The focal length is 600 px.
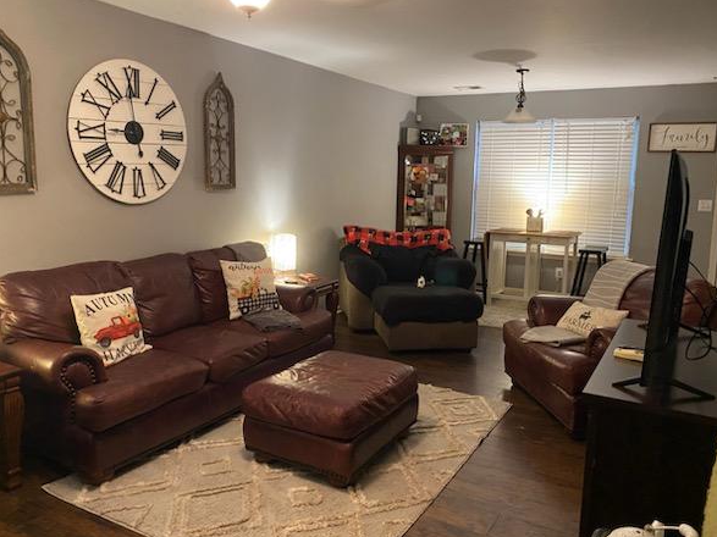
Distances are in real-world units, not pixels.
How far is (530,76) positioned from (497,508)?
14.1ft

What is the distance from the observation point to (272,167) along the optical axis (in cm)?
494

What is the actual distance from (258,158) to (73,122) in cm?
162

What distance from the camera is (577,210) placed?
6.65 meters

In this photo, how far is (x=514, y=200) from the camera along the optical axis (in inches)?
274

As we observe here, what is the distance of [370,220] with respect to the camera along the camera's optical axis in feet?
21.7

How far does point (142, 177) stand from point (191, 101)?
0.69 meters

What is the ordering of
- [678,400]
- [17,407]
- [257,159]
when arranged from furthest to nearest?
[257,159] > [17,407] > [678,400]

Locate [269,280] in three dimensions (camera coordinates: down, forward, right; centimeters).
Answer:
(8, 416, -62)

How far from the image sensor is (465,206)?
23.8 ft

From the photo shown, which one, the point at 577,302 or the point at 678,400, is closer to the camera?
the point at 678,400

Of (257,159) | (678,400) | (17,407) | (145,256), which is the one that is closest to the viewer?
(678,400)

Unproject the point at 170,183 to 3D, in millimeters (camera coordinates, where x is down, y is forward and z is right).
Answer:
(-567, 4001, -1256)

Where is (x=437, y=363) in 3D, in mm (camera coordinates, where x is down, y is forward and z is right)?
(729, 4576, 612)

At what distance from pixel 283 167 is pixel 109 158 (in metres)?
1.73

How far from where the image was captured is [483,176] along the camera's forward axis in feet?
23.3

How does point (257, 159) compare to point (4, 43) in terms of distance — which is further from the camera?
point (257, 159)

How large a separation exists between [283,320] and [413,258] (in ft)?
6.54

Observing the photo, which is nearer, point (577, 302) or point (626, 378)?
point (626, 378)

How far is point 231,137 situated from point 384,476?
2.75 m

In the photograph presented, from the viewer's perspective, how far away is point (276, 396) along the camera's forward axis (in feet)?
9.33

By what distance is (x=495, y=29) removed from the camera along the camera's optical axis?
3817 mm

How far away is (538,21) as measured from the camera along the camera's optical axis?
11.8 feet
